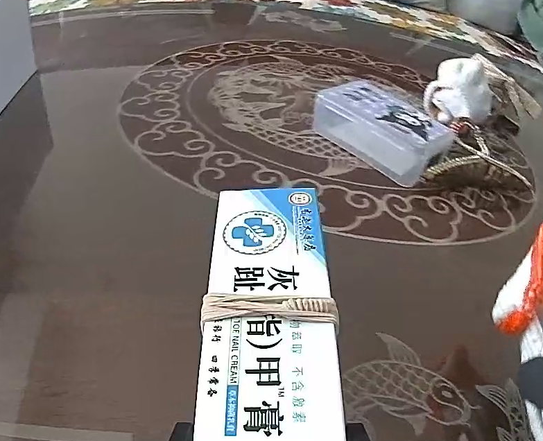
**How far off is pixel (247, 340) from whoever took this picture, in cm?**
It's roughly 12.0 cm from the lens.

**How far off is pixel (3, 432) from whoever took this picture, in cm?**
It's roughly 13.0 cm from the lens.

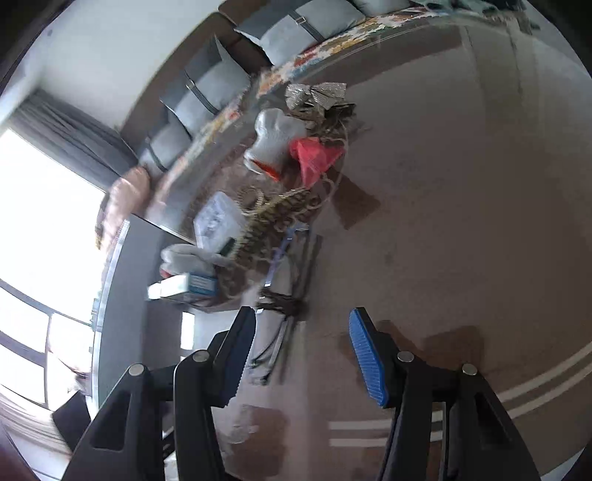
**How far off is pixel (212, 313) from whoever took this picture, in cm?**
It's roughly 23.5 cm from the lens.

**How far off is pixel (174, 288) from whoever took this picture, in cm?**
It's roughly 22.9 cm from the lens.

